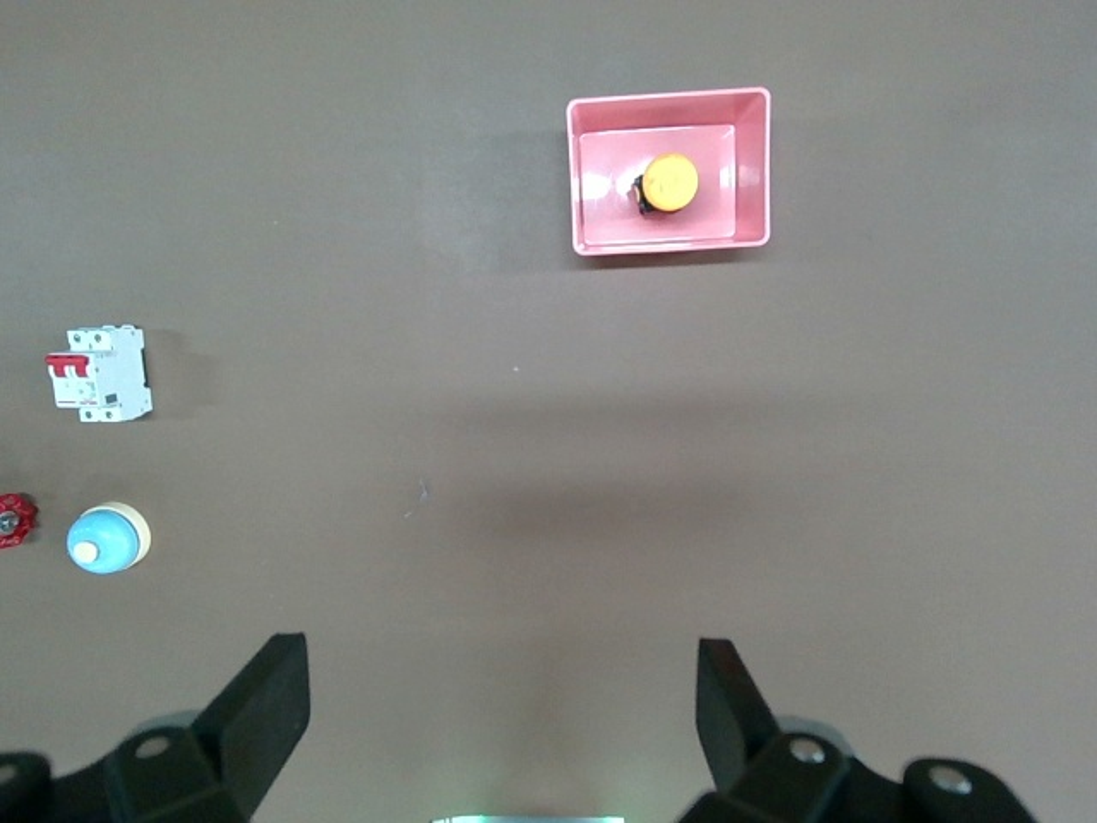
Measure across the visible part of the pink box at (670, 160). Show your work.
Physical size: about 12.1 cm
Endpoints: (668, 95), (675, 249)
Size in pixels = sqrt((675 - 668)^2 + (249 - 95)^2) = 154 px
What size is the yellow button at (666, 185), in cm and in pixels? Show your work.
Physical size: about 4.0 cm
Endpoints: (650, 202), (691, 161)
Size in pixels = sqrt((691 - 650)^2 + (202 - 161)^2) = 58 px
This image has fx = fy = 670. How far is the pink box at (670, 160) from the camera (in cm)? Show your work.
Depth = focal length * physical size / size in pixels = 670 * 12.1 / 154 = 52.6 cm
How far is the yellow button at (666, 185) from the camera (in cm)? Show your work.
Depth = focal length * physical size / size in pixels = 670 * 4.0 / 58 = 46.2 cm
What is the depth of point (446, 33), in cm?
52.8
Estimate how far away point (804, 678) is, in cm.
63.0
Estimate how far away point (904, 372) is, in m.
0.571
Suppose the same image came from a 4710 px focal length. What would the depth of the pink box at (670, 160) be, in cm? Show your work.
Depth = focal length * physical size / size in pixels = 4710 * 12.1 / 154 = 370.1 cm
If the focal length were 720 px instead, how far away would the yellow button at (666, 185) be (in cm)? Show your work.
Depth = focal length * physical size / size in pixels = 720 * 4.0 / 58 = 49.7 cm
